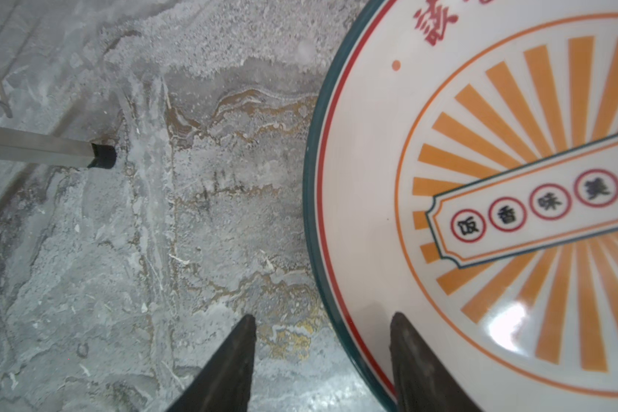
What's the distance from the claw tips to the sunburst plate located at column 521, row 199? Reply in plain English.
roughly 9.0 centimeters

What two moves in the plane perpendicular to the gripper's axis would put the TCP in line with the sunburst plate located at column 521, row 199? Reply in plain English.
It's 7.7 centimeters right and 4.0 centimeters up in the gripper's frame.

